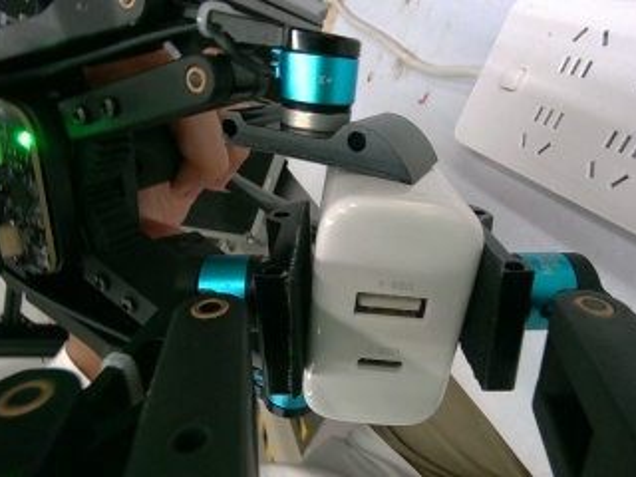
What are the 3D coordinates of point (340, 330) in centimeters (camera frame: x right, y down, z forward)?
(0.4, 1.6, 7.5)

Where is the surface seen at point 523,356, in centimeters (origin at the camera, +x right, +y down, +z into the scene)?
(11.3, 6.5, 23.2)

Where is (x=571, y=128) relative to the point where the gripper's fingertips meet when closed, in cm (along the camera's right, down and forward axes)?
(10.6, -5.8, 8.5)

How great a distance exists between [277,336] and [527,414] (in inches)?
7.56

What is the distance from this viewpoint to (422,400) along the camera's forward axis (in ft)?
0.315

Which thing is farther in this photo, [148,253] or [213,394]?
[148,253]

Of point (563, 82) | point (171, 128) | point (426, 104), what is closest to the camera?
point (171, 128)

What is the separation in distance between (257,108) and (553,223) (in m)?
0.203

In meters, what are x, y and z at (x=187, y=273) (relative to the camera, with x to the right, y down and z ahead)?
(-0.031, 0.008, 0.103)

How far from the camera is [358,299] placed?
75 millimetres

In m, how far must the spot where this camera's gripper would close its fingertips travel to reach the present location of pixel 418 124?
0.258

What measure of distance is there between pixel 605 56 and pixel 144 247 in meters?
0.206

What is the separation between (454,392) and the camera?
1.390 ft

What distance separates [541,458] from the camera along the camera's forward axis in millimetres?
216

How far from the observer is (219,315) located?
0.279ft

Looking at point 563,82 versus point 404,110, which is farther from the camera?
point 404,110

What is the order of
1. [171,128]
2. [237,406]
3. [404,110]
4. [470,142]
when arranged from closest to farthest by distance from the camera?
[237,406]
[171,128]
[470,142]
[404,110]

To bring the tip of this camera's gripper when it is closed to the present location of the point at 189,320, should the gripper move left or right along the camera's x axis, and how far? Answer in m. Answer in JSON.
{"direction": "left", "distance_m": 0.037}

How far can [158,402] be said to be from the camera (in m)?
0.065

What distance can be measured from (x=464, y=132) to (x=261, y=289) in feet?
0.673

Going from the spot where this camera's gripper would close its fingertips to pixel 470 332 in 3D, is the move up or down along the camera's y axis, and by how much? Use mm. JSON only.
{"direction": "down", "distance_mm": 17}

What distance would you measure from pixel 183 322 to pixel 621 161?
18.6cm

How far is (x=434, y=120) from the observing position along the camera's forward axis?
12.80 inches

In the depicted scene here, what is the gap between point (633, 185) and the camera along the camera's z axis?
0.171 m

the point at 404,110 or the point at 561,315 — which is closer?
the point at 561,315

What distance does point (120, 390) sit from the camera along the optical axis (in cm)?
8.0

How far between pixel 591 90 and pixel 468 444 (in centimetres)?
33.9
